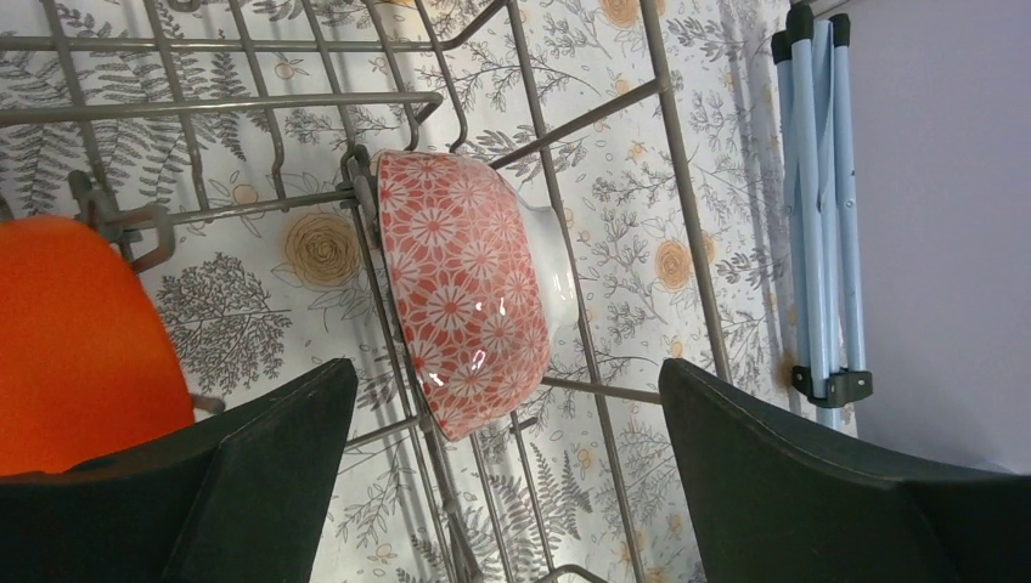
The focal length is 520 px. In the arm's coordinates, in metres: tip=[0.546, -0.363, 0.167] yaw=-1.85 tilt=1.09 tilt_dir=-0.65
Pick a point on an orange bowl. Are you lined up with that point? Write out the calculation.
Orange bowl: at (95, 397)
Spot straight below the gripper: (477, 361)
Gap right in the picture ≈ -0.096 m
Gap up in the picture ≈ -0.009 m
Picture right, in the arm's axes = (cos(yaw), sin(yaw)) = (cos(-1.85), sin(-1.85)) = (-0.276, -0.961)
Picture up, in the arm's axes = (-sin(yaw), cos(yaw)) = (0.961, -0.276)
Move = gap right × picture right + gap up × picture up = -0.096 × (-0.276, -0.961) + (-0.009) × (0.961, -0.276) = (0.018, 0.095) m
Goal = tip + move = (0.546, -0.363) + (0.018, 0.095) = (0.564, -0.268) m
Length of the move = √(0.018² + 0.095²) = 0.097 m
Lined up (within 0.02 m)? 0.097 ≥ 0.02, so no
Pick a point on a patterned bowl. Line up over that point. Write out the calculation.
Patterned bowl: at (474, 245)
Spot straight below the gripper: (477, 361)
Gap right in the picture ≈ -0.004 m
Gap up in the picture ≈ 0.035 m
Picture right, in the arm's axes = (cos(yaw), sin(yaw)) = (cos(-1.85), sin(-1.85)) = (-0.276, -0.961)
Picture up, in the arm's axes = (-sin(yaw), cos(yaw)) = (0.961, -0.276)
Move = gap right × picture right + gap up × picture up = -0.004 × (-0.276, -0.961) + 0.035 × (0.961, -0.276) = (0.035, -0.006) m
Goal = tip + move = (0.546, -0.363) + (0.035, -0.006) = (0.581, -0.369) m
Length of the move = √(0.035² + (-0.006)²) = 0.036 m
Lined up before the move (within 0.02 m)? 0.036 ≥ 0.02, so no
